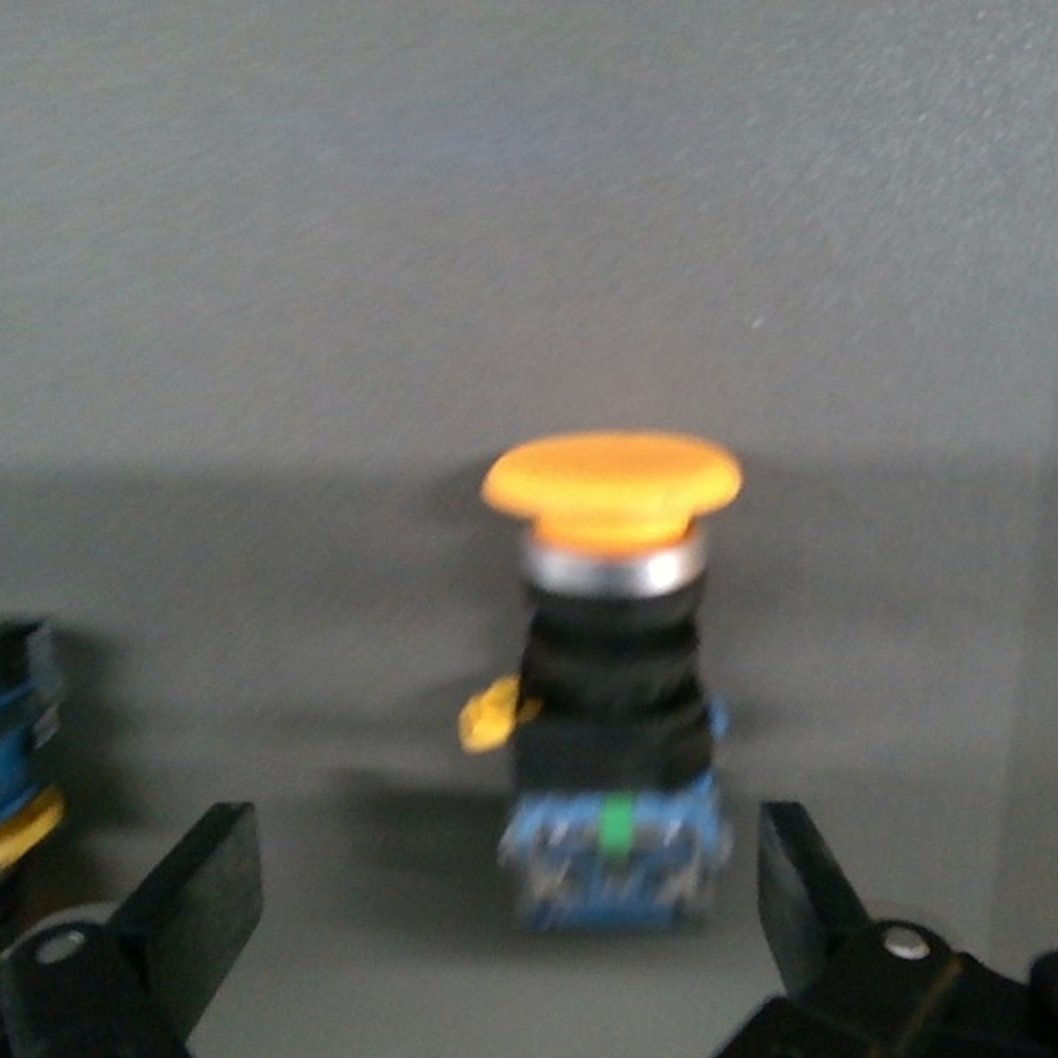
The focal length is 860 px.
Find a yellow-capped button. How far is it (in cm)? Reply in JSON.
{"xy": [609, 662], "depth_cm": 13.9}
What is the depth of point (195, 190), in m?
0.146
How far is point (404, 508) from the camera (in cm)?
15.8
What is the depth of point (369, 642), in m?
0.164
